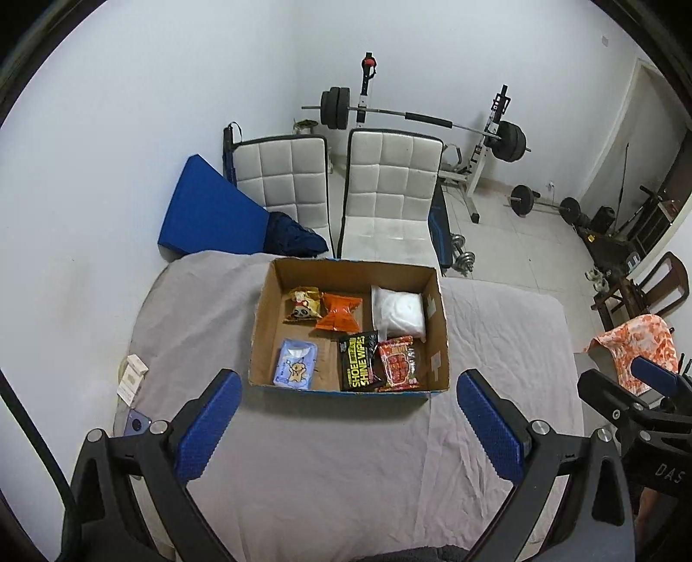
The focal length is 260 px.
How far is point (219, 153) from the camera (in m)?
0.772
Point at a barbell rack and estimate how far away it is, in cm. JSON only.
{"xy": [415, 117], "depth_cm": 144.6}
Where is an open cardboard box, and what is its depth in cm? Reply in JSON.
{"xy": [262, 329], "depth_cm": 45.6}
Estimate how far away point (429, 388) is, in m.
0.468
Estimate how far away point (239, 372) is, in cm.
47.8
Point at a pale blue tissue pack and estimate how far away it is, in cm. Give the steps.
Pixel: (295, 363)
Edge pixels: (290, 388), (300, 340)
Apparent size = √((300 - 290)² + (388 - 340)²) = 49 px
True size ≈ 9.1 cm
Depth = focal length × true size / apparent size = 260 × 9.1 / 49 = 48.3 cm
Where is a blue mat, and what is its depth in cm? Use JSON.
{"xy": [212, 216], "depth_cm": 70.4}
